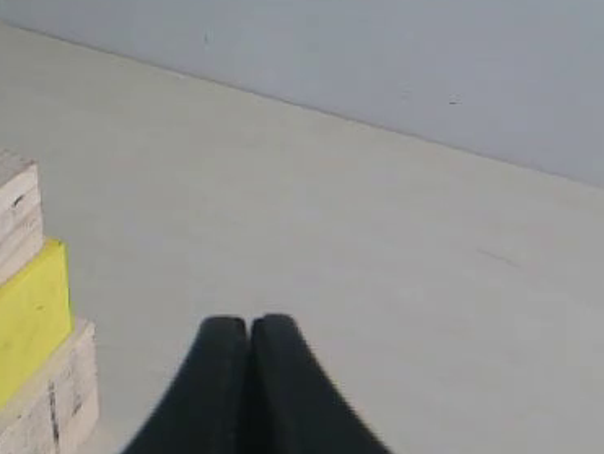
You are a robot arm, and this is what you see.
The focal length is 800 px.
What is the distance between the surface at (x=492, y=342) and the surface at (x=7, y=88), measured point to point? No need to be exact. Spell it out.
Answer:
Forty-nine centimetres.
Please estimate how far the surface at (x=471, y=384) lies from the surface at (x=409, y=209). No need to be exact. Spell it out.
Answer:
Eighteen centimetres.
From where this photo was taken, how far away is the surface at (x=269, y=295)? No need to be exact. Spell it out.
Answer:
Fifty-seven centimetres.
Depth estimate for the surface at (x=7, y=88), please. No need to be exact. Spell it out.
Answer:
Seventy-four centimetres.
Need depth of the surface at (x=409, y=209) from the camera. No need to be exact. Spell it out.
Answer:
Sixty-seven centimetres.
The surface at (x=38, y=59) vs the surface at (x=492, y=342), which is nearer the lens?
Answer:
The surface at (x=492, y=342).
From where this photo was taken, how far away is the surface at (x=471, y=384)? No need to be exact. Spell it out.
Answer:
Fifty-three centimetres.
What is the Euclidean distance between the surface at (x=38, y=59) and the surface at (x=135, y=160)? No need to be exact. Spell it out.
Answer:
Twenty-one centimetres.
